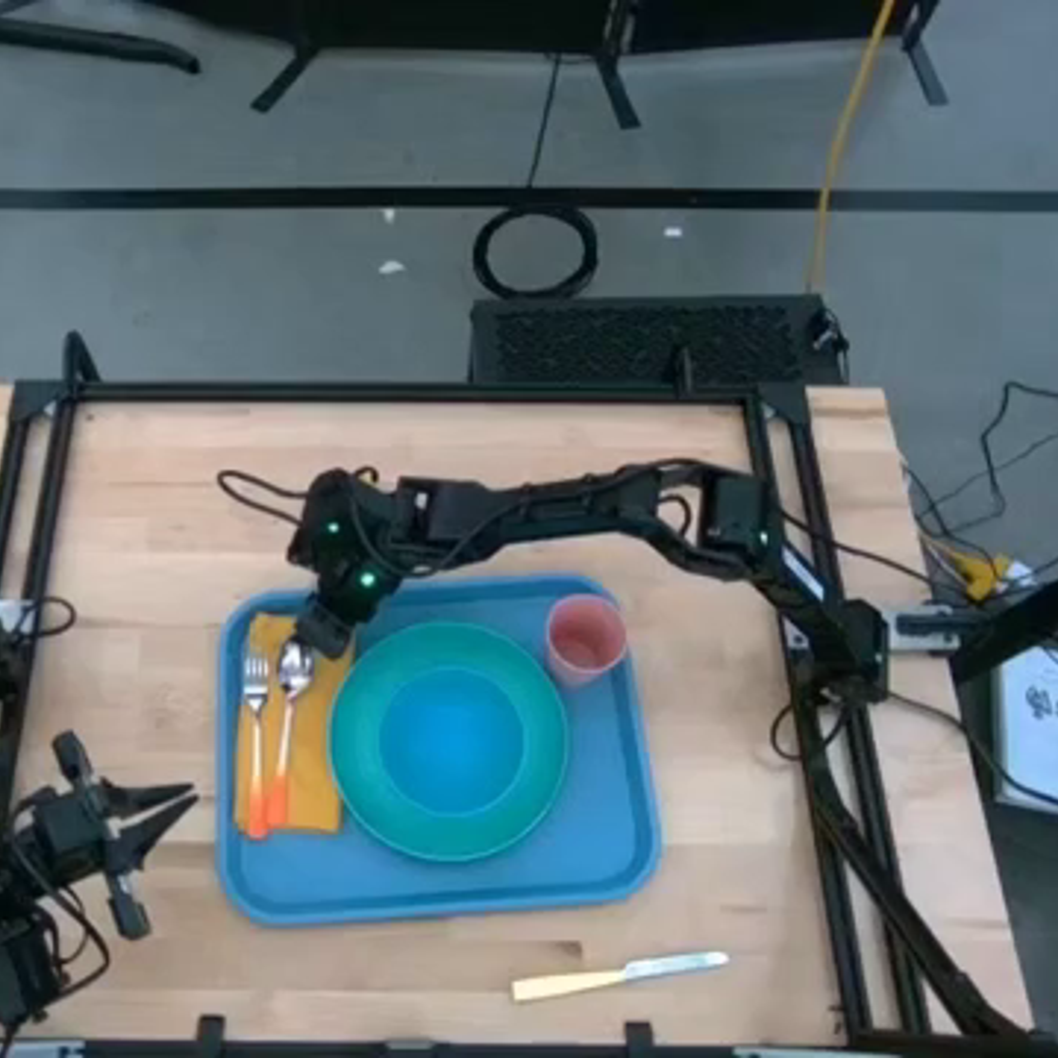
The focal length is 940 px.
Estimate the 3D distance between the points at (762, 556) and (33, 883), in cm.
63.9
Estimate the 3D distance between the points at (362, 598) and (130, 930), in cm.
36.6
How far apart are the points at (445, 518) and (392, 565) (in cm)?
9.1
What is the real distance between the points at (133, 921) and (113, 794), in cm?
10.4
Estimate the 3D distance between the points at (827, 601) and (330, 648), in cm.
46.2
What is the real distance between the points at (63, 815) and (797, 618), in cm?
66.0
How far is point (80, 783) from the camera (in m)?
0.804
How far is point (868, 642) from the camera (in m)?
0.903
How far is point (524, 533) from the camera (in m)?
0.825
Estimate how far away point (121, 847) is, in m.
0.781
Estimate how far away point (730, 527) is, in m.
0.746
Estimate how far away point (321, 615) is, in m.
0.902
